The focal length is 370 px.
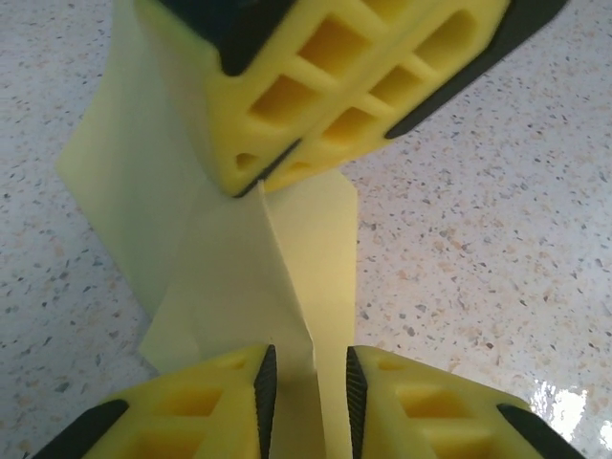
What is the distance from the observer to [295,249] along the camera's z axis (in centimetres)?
14.5

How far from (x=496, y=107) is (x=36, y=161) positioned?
21.8 centimetres

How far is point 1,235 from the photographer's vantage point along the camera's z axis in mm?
147

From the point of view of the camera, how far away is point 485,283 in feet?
0.46

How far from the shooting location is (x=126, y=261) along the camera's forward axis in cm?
14.2

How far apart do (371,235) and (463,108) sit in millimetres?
88

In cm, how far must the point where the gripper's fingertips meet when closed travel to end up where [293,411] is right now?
2.5

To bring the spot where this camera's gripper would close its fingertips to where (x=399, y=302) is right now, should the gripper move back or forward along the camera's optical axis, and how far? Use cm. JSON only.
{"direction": "forward", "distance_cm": 4.2}

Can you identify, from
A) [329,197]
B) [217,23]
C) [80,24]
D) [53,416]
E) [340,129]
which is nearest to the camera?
[217,23]

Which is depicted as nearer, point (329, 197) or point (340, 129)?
point (340, 129)

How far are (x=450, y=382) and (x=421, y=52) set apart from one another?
0.06 metres

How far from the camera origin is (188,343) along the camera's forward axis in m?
0.12

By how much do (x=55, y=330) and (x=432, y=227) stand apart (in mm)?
145

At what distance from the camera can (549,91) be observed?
7.44 inches

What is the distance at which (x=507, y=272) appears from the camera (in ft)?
0.46

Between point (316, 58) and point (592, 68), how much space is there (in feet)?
0.70

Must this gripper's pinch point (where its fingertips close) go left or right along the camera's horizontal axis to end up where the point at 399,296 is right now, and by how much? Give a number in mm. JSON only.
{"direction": "right", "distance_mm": 33}

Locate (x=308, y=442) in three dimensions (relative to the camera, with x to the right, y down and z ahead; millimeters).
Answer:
(1, 63, 109)

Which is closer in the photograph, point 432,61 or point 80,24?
point 432,61

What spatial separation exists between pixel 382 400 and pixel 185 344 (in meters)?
0.08

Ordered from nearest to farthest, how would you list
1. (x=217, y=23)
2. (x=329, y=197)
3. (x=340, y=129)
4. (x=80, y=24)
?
1. (x=217, y=23)
2. (x=340, y=129)
3. (x=329, y=197)
4. (x=80, y=24)

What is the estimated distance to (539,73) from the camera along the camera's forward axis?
0.641ft

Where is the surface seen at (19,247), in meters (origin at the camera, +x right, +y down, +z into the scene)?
(-0.113, 0.007, 0.145)

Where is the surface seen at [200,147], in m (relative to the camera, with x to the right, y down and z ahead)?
(-0.021, -0.016, 0.074)

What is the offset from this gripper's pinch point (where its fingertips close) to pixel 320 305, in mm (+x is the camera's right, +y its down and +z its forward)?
(4, -7, 41)

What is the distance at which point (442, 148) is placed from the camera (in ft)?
0.56

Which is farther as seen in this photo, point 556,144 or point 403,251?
point 556,144
